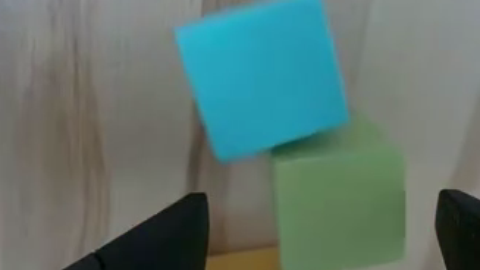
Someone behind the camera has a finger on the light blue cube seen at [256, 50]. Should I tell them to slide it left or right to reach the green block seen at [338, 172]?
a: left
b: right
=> b
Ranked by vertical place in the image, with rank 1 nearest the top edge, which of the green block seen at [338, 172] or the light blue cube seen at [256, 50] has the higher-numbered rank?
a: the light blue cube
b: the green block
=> b
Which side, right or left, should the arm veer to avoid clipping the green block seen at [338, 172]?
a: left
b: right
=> a
